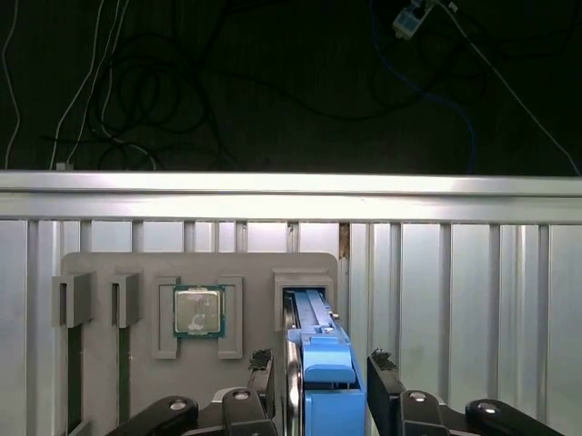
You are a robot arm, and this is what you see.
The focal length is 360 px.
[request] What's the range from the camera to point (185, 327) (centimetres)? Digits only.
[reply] 25.5
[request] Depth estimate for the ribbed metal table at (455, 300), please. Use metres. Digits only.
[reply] 0.282
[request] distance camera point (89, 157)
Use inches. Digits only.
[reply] 43.4
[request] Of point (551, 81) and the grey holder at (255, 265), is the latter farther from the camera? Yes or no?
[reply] no
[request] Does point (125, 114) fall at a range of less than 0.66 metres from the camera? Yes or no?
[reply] no
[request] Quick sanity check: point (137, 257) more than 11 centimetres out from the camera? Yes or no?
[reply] yes
